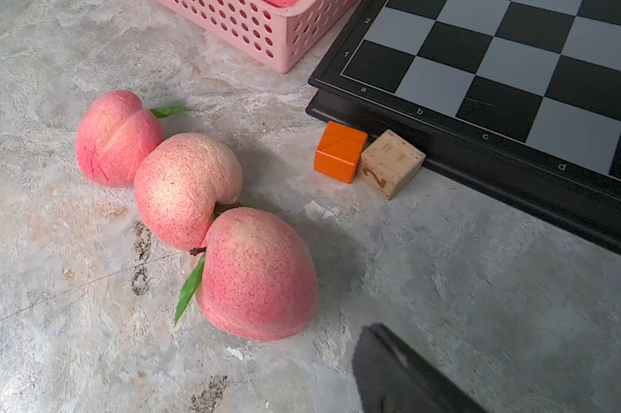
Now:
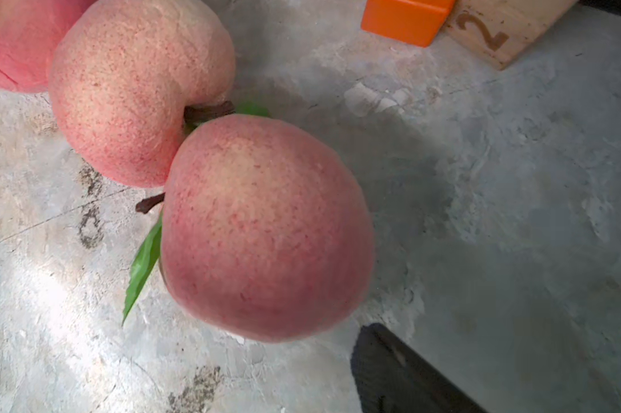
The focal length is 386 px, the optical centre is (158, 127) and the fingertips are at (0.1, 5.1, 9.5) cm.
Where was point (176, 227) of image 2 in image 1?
[215, 258]
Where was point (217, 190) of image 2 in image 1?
[238, 239]
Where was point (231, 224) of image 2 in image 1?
[245, 255]
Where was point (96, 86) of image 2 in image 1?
[172, 184]
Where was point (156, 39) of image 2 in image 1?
[205, 162]
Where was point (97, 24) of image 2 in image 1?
[172, 152]
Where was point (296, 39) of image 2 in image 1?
[277, 172]
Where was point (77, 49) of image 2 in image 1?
[161, 163]
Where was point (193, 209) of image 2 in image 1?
[225, 248]
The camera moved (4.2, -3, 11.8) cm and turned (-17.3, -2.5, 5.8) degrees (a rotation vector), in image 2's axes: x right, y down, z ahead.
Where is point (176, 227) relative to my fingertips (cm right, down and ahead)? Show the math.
Match in image 1: (215, 258)
Lens distortion: small
Corrected for the turn = (215, 258) rotated by (17.3, 2.5, -5.8) degrees = (236, 131)
Parallax in y = 131 - 227 = -96 px
Pixels from centre = 131 - 127 = 4 px
Depth = (focal length * move down - pixels from centre * move ahead) / parallax = (386 * (-3) - 4 * 11.8) / (-96) = (-1158 - 47.2) / (-96) = -1205.2 / (-96) = 12.6 cm
Right of the camera ≈ 0.6 cm
Down from the camera ≈ 3.1 cm
From the fingertips = (right, down, depth) - fingertips = (0.6, 3.1, 12.6) - (0.1, 5.1, 9.5) = (0.5, -2.0, 3.1) cm
Would the fingertips close on that exact spot? no
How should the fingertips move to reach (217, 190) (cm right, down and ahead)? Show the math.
Match in image 1: (238, 239)
Lens distortion: small, but non-square pixels can throw off triangulation
Depth ≈ 11.2 cm
Right of the camera = (x - centre x) * depth / focal length = (217 - 158) * 11.2 / 386 = 1.7 cm
Down from the camera = (y - centre y) * depth / focal length = (190 - 127) * 11.2 / 386 = 1.8 cm
From the fingertips = (right, down, depth) - fingertips = (1.7, 1.8, 11.2) - (0.1, 5.1, 9.5) = (1.6, -3.3, 1.7) cm
Would the fingertips close on that exact spot? no
